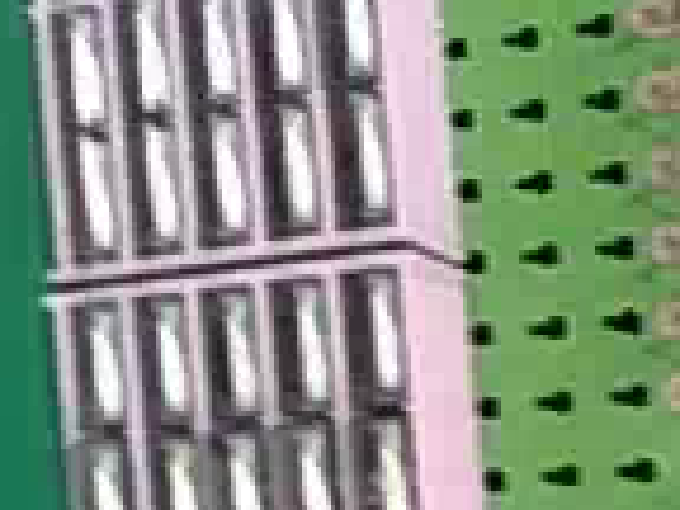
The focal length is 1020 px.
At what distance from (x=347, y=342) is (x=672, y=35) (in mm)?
312

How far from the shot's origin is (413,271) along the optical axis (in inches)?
22.38

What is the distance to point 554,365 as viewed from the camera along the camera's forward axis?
2.223ft

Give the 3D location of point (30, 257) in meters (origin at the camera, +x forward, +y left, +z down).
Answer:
(0.620, 0.179, 0.003)

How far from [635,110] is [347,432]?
300mm

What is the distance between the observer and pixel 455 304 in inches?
26.40

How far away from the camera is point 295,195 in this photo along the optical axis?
0.586 meters

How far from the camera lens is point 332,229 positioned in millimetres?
577

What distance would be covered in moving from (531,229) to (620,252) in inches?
2.53

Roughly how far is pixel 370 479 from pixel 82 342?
191 millimetres

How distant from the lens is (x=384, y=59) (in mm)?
576

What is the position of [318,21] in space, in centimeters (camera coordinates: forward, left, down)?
(59.1, 1.0, -12.8)

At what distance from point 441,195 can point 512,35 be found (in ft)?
0.434

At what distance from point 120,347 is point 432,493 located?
0.200m

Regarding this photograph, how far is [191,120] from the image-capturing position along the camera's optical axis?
61.0cm

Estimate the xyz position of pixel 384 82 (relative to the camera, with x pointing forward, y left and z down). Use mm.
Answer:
(574, -26, -93)

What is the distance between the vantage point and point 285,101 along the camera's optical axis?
0.591 m

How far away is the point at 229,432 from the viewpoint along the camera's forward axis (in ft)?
1.878
